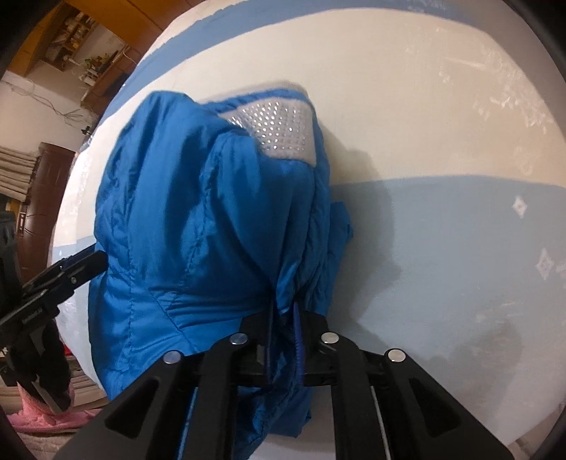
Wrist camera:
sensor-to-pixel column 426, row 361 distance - 12.2 centimeters
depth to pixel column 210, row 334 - 10.8 centimeters
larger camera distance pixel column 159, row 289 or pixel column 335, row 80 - pixel column 335, row 80
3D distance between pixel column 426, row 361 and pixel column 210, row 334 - 15.6 centimeters
